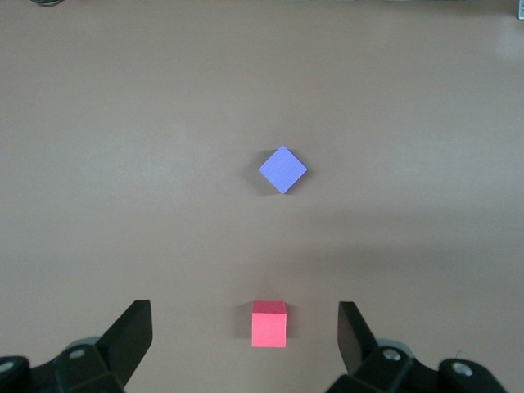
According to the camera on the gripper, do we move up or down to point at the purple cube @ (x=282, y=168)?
up
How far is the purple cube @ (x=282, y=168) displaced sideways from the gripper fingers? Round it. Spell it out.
right four centimetres
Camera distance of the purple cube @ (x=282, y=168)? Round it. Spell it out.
fifty-five centimetres
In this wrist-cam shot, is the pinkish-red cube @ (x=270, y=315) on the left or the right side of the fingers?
right
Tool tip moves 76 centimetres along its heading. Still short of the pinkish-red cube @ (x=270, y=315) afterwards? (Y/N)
N
